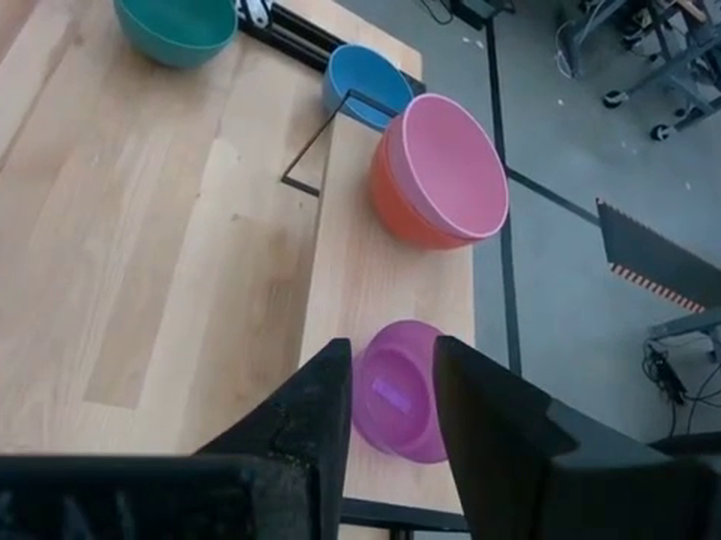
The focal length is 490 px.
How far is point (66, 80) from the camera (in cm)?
55.3
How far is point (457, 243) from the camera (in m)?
0.472
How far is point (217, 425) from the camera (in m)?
0.497
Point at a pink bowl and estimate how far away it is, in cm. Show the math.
Position in the image: (392, 404)
Opposite edges: (394, 323), (399, 455)
Size in the image = √((399 − 394)² + (455 − 323)²) = 132 px
True size ≈ 11.0 cm
Distance = focal length × true size / size in the image = 490 × 11.0 / 132 = 40.8 cm
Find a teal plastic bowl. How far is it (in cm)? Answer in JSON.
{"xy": [176, 21], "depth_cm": 64.9}
